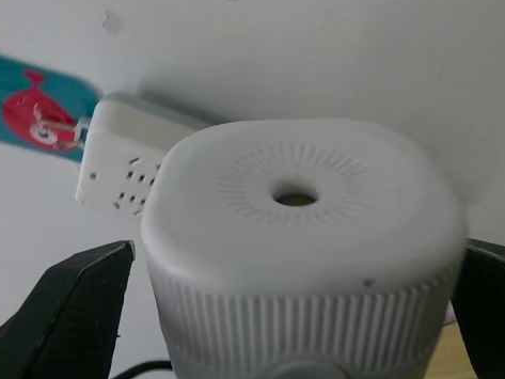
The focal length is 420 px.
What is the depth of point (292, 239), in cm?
6.6
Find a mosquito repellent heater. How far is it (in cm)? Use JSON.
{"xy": [301, 263], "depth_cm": 6.3}
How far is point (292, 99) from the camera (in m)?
0.220
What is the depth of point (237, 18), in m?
0.185
